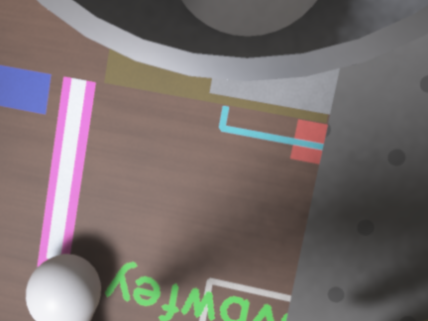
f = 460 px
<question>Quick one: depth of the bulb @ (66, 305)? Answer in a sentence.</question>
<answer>The camera is separated from the bulb @ (66, 305) by 15.5 centimetres.</answer>
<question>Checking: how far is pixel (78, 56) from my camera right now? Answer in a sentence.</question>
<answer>Seen from the camera, pixel (78, 56) lies at a depth of 16.6 centimetres.</answer>
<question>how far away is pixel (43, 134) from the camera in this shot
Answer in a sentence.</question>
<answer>The distance from the camera to pixel (43, 134) is 17.2 centimetres.</answer>
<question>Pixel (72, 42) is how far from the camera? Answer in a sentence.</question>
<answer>Pixel (72, 42) appears at a camera distance of 16.5 centimetres.</answer>
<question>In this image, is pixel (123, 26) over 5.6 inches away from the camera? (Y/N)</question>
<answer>N</answer>
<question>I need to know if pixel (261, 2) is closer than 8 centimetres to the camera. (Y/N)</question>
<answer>N</answer>
